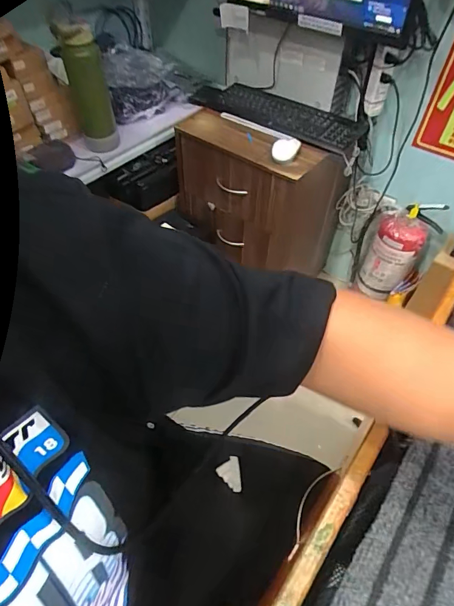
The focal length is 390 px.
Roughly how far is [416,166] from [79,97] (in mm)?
972

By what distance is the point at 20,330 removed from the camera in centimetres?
21.5

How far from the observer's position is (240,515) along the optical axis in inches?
19.67

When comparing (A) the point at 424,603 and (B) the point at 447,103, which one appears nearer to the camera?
(A) the point at 424,603

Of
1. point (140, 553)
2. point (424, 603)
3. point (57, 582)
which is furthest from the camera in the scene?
point (140, 553)

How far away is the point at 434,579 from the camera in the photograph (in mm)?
317

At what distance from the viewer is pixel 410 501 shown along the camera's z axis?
1.166 feet

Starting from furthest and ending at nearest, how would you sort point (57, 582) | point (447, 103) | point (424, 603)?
1. point (447, 103)
2. point (424, 603)
3. point (57, 582)

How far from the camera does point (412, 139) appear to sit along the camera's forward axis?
43.86 inches

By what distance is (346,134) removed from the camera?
42.02 inches

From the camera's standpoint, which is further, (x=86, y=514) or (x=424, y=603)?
(x=424, y=603)

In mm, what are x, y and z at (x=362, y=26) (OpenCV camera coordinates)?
(311, -634, 892)

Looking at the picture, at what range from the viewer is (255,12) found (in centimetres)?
103.7

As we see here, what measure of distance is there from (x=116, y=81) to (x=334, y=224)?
0.90 meters

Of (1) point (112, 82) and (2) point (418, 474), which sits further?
(1) point (112, 82)

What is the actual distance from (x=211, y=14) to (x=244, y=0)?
0.804ft

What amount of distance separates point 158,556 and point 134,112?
1146mm

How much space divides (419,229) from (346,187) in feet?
0.86

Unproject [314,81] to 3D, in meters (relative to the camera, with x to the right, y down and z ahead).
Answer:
(0.247, -0.624, 1.096)

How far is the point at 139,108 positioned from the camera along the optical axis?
1179 millimetres

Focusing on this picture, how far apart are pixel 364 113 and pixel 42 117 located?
0.87 m

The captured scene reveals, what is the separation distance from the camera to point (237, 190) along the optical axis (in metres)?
1.11

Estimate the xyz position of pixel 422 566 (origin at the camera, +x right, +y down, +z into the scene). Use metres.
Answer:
(0.162, 0.219, 0.323)
